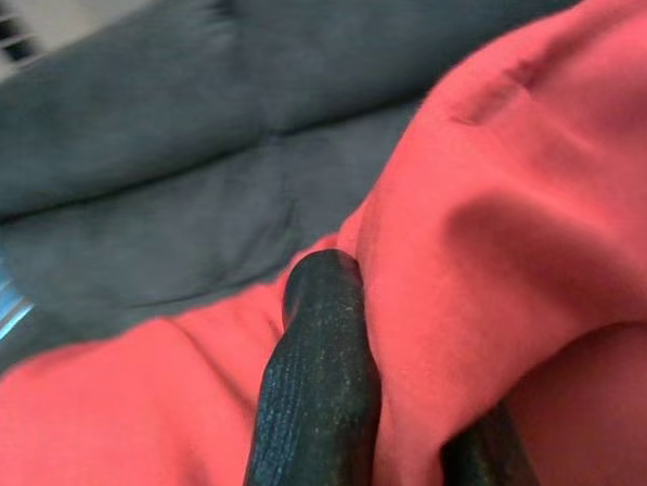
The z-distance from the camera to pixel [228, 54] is 53.2 cm.
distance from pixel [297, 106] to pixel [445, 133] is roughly 48.8 cm
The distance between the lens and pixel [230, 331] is 11.3 cm.
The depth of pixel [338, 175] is 54.9 cm.
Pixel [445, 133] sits 6.6 cm from the camera.
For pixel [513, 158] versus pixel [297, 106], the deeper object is pixel [297, 106].
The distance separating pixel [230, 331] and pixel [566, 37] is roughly 9.3 cm.
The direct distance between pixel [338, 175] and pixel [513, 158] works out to 49.3 cm.
